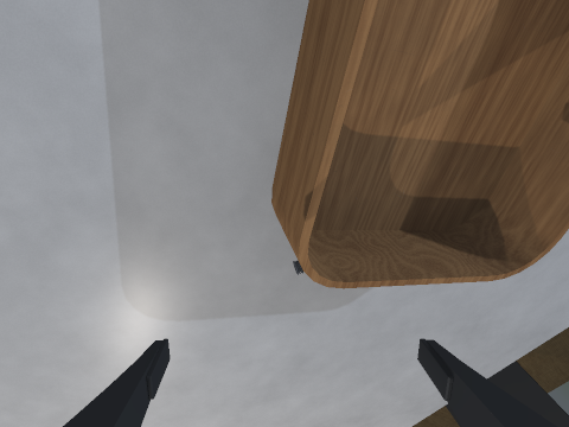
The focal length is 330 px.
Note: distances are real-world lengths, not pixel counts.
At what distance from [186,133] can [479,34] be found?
19.4 centimetres

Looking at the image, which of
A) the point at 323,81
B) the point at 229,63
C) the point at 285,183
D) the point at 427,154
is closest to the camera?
the point at 323,81

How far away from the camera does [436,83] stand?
226 millimetres

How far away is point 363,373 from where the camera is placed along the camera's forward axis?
417mm

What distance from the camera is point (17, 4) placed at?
0.463ft

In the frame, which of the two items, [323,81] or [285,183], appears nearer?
[323,81]

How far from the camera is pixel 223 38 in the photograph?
17.6cm

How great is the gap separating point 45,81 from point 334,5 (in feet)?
0.494

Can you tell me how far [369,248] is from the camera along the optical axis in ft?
0.843

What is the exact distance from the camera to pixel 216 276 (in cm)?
26.5

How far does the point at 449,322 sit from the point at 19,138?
1.475 feet

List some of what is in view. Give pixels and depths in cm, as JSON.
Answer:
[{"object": "bin", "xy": [449, 134], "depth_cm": 25.2}]

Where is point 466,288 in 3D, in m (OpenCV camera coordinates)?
(0.197, 0.082, 0.376)

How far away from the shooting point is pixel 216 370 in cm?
33.3

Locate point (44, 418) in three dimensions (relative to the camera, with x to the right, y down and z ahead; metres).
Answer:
(-0.236, 0.201, 0.299)

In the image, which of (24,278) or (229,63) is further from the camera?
(24,278)

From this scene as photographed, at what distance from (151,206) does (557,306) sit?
52.0 centimetres

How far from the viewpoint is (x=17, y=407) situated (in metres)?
0.281
